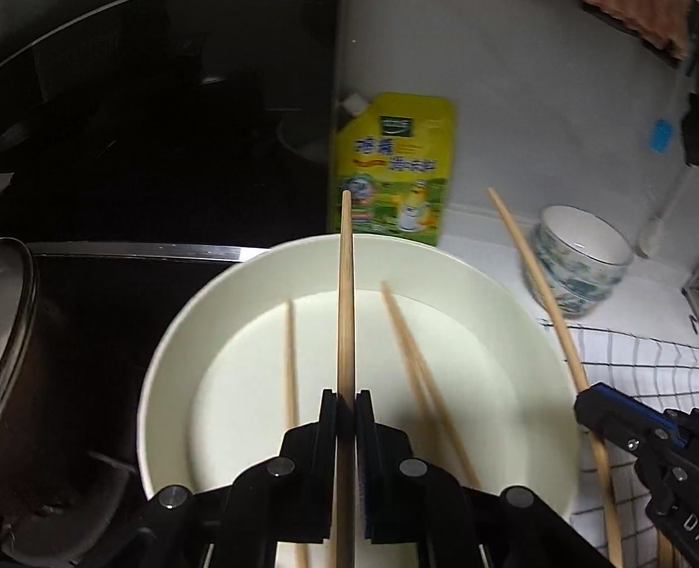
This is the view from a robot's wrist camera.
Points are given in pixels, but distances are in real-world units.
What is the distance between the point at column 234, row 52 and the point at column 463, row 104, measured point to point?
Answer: My estimate is 0.231m.
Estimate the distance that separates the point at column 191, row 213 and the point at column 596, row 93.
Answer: Close to 0.472m.
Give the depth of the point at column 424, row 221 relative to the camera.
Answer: The camera is 0.385m from the point at column 424, row 221.
